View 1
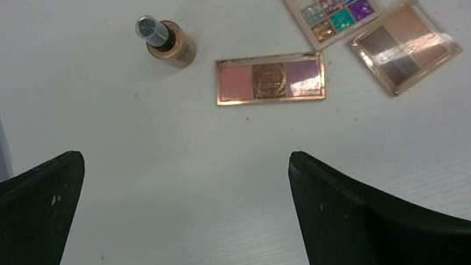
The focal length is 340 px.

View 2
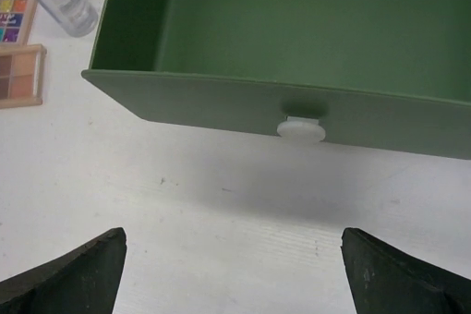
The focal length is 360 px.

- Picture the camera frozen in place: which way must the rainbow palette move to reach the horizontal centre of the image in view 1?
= left
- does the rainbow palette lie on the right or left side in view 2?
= left
